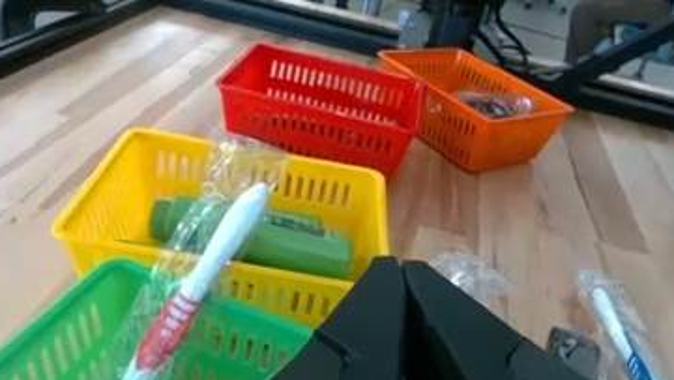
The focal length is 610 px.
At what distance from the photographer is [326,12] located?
2.677 ft

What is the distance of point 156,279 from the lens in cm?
24.9

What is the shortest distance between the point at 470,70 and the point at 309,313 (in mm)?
411

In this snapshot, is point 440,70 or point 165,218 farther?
point 440,70

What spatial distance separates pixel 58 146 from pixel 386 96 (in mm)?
265

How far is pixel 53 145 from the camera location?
43.8 centimetres

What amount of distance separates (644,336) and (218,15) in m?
0.612

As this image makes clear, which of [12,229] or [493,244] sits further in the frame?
[493,244]

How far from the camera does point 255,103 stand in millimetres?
446

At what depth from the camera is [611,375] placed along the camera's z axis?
330 mm

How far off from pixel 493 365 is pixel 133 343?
0.202 m

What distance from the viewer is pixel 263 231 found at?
1.017 ft

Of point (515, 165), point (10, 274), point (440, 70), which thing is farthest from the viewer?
point (440, 70)

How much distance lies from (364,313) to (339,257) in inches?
8.96

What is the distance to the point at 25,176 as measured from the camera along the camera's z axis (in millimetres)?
399

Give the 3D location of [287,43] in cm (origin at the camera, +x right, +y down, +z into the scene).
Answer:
(-6.0, -17.8, 73.9)

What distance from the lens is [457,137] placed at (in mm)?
513

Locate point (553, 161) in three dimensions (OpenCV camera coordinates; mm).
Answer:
(204, -27, 571)

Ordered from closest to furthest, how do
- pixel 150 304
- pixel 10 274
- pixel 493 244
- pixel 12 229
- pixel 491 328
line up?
pixel 491 328, pixel 150 304, pixel 10 274, pixel 12 229, pixel 493 244

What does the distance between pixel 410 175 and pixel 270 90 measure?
0.150m

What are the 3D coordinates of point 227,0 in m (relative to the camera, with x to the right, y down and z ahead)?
(-0.144, -0.250, 0.802)

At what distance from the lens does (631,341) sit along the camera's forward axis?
0.345 meters

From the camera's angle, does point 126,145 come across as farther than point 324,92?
No
